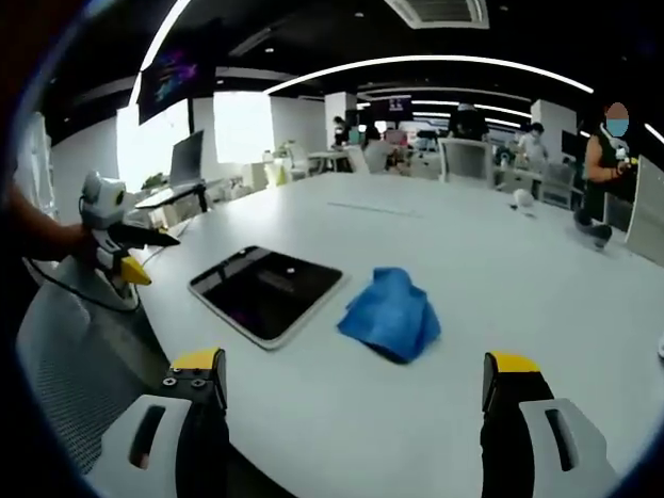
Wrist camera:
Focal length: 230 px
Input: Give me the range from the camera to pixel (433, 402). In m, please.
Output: 0.143
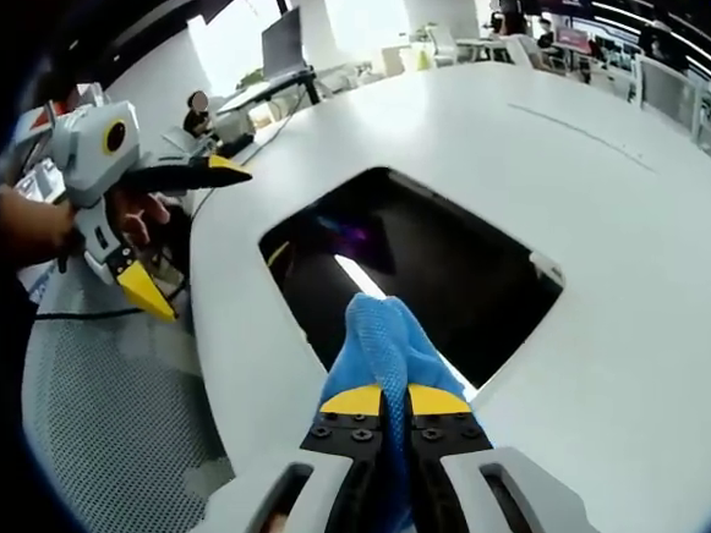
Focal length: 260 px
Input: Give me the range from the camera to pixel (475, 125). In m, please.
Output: 0.308
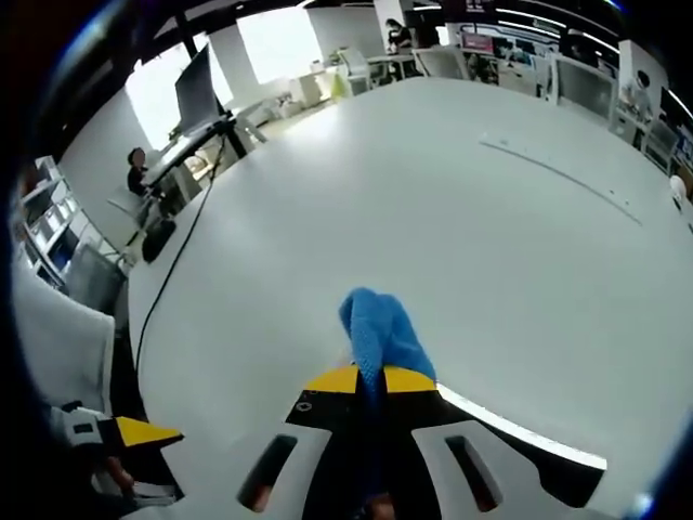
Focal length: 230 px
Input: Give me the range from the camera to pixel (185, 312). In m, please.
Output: 0.204
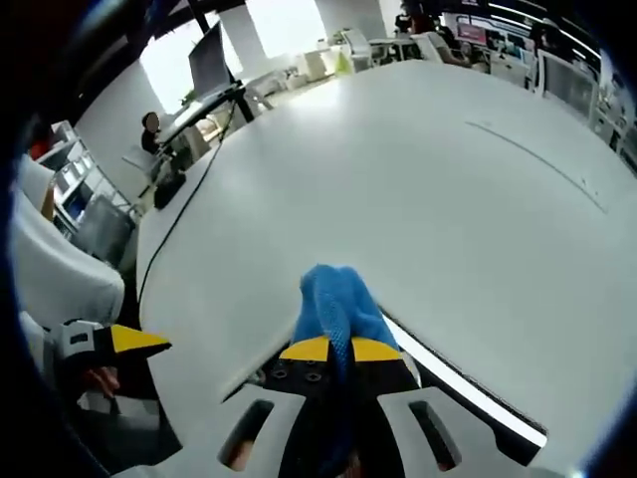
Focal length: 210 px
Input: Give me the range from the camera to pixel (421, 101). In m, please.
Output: 0.315
